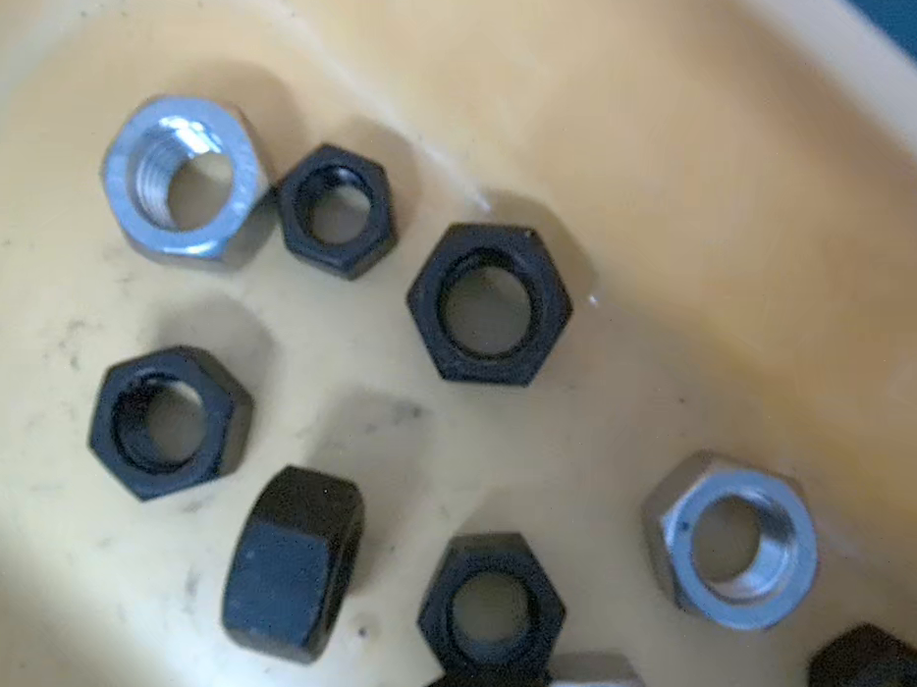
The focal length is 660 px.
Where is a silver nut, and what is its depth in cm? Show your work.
Position in the image: (746, 602)
Edges: (701, 615), (757, 470)
Size in pixels = √((757 − 701)² + (615 − 470)²) = 155 px
True size ≈ 2.2 cm
Depth = focal length × true size ÷ size in pixels = 660 × 2.2 ÷ 155 = 9.4 cm
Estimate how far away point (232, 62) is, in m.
0.116
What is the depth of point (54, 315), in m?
0.112
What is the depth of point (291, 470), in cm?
10.0
